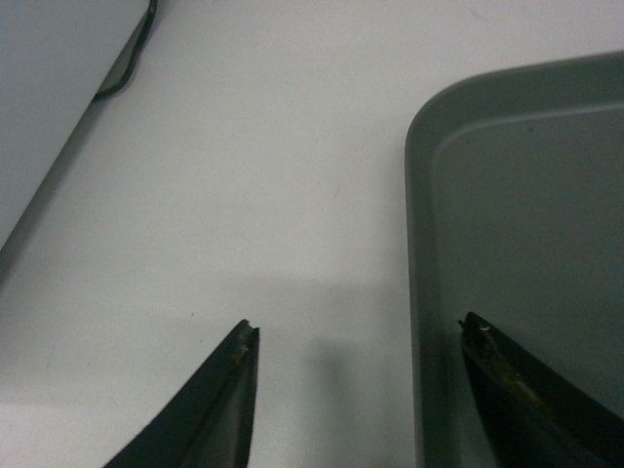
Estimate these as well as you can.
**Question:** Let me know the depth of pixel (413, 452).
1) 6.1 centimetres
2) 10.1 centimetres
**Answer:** 2)

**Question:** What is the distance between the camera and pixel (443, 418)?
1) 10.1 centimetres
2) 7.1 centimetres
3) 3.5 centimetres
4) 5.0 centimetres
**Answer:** 1)

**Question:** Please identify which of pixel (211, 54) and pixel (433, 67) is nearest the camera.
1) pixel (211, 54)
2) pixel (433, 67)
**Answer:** 2)

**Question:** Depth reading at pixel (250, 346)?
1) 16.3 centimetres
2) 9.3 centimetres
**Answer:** 2)

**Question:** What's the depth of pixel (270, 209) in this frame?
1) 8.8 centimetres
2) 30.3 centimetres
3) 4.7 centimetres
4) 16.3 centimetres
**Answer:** 4)

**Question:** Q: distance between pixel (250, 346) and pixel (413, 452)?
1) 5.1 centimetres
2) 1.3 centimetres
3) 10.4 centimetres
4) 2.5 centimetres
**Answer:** 1)

